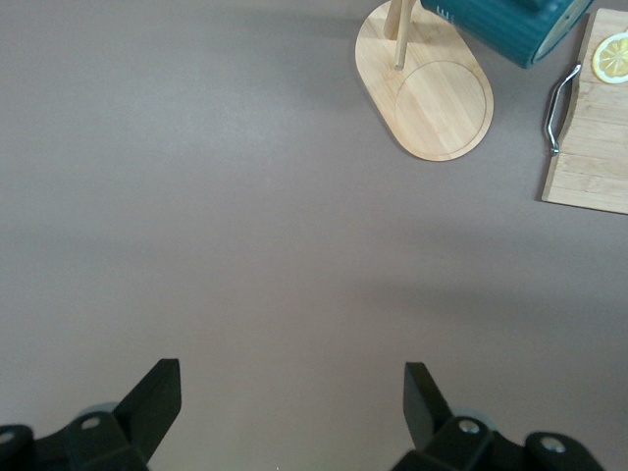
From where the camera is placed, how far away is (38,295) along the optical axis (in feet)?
1.95

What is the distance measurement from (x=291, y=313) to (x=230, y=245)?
0.449 ft

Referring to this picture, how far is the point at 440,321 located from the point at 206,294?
0.35m

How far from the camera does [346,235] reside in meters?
0.55

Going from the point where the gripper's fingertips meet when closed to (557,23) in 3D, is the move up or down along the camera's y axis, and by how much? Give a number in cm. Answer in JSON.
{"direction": "up", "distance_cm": 20.0}

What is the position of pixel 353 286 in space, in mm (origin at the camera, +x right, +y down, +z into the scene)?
(54, 68, 560)

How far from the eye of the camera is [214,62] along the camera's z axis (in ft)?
1.70

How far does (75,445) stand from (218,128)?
48.9 centimetres

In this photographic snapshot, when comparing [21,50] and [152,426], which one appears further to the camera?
[21,50]

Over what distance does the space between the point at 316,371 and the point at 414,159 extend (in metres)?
0.35

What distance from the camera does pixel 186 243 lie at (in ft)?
1.85

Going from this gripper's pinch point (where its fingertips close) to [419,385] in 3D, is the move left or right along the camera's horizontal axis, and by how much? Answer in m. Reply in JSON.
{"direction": "right", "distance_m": 0.045}

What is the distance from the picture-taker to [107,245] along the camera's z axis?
572 millimetres

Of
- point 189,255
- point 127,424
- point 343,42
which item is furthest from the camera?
point 189,255

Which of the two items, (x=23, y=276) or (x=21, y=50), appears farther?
(x=23, y=276)

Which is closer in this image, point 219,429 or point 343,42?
point 343,42

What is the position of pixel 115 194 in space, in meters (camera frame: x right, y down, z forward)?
(-0.297, -0.066, 0.557)

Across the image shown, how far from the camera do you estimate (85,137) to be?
0.55m

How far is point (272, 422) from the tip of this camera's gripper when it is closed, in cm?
50.5

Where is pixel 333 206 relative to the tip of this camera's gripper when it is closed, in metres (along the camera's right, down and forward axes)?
(0.033, -0.109, 0.377)

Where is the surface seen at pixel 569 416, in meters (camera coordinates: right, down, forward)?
(0.386, 0.270, 0.576)

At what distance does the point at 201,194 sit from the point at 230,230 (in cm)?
6.5

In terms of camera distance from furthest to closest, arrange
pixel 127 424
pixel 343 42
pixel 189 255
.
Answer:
pixel 189 255 → pixel 343 42 → pixel 127 424

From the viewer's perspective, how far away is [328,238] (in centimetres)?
55.0

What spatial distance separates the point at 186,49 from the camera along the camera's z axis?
1.693 ft

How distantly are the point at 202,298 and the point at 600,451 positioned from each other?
2.146ft

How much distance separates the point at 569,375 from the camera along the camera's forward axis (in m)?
0.56
